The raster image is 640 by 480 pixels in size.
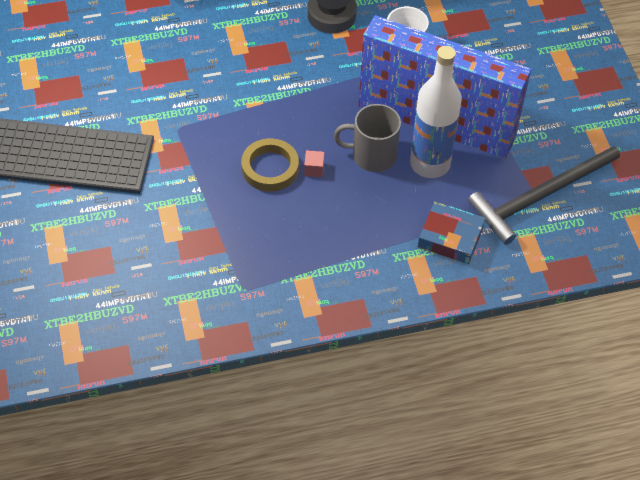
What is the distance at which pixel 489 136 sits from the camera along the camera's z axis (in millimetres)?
2429

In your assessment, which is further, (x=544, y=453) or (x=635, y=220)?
(x=544, y=453)

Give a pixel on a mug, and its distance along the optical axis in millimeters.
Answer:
(373, 127), 2456 millimeters

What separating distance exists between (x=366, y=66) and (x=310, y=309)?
47.8 centimetres

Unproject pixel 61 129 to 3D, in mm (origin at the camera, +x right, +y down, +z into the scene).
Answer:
(-484, -207, 2459)

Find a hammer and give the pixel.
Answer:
(536, 194)

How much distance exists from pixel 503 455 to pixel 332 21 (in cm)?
98.3

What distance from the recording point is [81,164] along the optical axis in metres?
2.413

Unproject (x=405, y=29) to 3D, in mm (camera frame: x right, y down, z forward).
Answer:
(154, -380, 2369)

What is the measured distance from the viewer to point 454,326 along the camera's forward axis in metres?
2.971

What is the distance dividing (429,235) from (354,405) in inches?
25.97

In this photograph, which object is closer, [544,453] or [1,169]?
[1,169]

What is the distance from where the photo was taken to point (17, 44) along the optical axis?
259.8 centimetres

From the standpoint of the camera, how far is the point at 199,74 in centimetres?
256.4

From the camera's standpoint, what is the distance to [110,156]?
2426 mm

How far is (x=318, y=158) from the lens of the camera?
241.0 cm

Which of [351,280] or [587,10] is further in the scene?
[587,10]

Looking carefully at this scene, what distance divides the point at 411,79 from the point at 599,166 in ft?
1.268

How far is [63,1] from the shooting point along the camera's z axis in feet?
8.748
